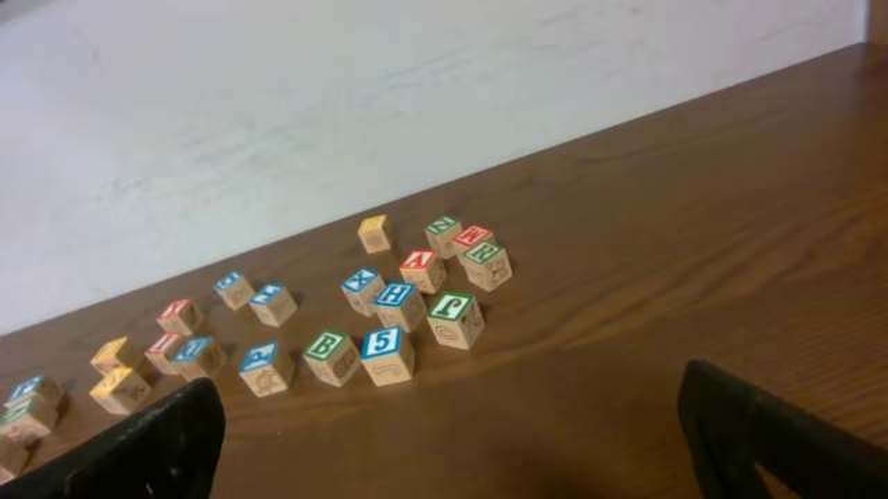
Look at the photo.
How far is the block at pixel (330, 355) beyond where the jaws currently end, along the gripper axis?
The block at pixel (330, 355): 207 mm.
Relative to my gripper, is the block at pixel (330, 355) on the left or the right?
left
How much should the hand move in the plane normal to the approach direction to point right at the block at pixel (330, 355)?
Move 85 mm left and 147 mm down.
